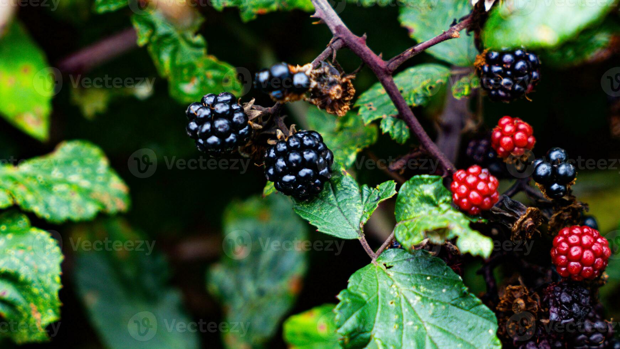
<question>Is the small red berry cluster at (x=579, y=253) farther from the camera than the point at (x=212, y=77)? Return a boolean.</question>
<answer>False</answer>
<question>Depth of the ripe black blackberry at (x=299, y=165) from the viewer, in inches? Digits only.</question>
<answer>5.4</answer>
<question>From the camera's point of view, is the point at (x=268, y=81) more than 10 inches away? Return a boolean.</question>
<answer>False</answer>
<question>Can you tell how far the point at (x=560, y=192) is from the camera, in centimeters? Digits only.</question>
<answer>14.1</answer>
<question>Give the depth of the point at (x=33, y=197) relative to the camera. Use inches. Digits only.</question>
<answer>7.6</answer>
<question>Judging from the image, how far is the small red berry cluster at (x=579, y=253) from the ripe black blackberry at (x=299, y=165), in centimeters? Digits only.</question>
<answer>7.6</answer>
